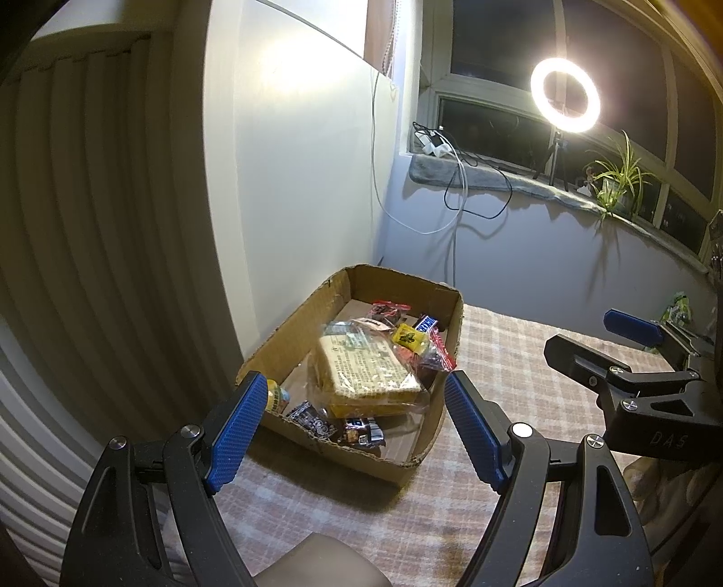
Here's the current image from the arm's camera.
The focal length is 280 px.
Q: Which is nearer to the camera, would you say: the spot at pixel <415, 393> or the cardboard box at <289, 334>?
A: It looks like the spot at pixel <415, 393> is nearer.
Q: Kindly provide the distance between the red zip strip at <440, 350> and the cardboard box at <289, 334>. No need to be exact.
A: That's roughly 157 mm.
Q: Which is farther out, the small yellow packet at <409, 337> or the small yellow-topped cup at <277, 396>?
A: The small yellow packet is the more distant one.
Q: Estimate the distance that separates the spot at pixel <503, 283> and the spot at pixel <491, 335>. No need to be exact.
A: My estimate is 495 mm.
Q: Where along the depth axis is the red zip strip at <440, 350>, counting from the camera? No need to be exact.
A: Somewhere near 261 mm.
